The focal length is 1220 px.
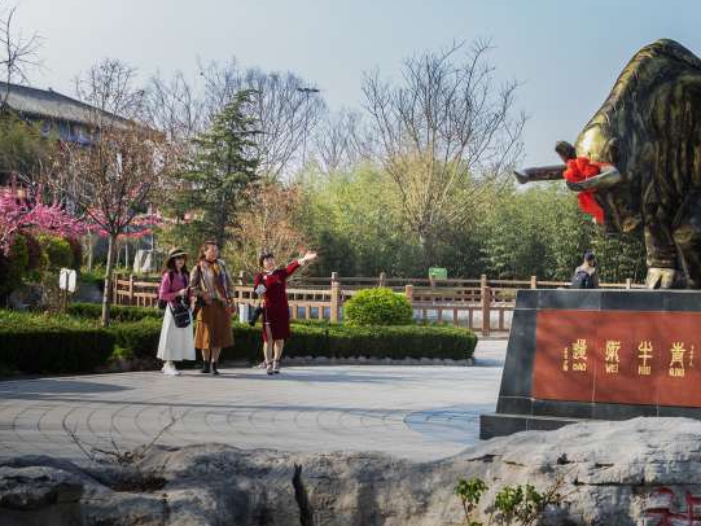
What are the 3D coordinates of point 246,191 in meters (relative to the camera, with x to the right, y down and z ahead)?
(-2.87, -2.03, 34.64)

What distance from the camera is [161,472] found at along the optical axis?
4514 millimetres

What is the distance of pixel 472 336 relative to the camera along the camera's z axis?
19582 millimetres

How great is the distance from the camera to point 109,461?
15.8 feet

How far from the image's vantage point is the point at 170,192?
34439 millimetres

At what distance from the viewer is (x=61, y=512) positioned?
352cm

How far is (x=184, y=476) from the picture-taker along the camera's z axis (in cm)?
445

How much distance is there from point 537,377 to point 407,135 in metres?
30.4

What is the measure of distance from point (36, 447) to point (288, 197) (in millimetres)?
26585

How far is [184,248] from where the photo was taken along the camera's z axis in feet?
113

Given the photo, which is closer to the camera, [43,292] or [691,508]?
[691,508]

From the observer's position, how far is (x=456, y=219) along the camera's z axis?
1473 inches

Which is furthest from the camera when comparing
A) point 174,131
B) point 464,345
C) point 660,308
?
point 174,131

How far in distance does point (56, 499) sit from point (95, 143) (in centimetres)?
2854

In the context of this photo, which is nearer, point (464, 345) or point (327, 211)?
point (464, 345)

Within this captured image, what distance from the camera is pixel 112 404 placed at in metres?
11.9

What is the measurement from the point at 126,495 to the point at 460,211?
111ft

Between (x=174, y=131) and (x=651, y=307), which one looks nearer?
(x=651, y=307)

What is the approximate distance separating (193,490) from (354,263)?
104 feet

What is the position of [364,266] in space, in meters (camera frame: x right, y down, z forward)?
(0.44, 0.08, 35.93)

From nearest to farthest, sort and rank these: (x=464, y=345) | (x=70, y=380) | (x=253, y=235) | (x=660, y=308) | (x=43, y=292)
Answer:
(x=660, y=308) → (x=70, y=380) → (x=464, y=345) → (x=43, y=292) → (x=253, y=235)

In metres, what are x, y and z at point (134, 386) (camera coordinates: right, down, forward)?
(-2.32, 1.33, 13.77)

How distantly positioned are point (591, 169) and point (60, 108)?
4461 cm
